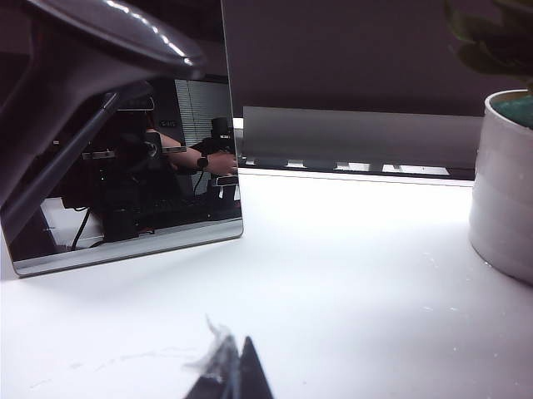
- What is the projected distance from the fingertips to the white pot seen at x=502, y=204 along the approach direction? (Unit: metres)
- 0.208 m
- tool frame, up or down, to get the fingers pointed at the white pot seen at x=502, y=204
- down
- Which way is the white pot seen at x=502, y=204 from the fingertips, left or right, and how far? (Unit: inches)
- 7.7 in right
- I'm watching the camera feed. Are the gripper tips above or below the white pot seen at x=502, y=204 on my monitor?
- below
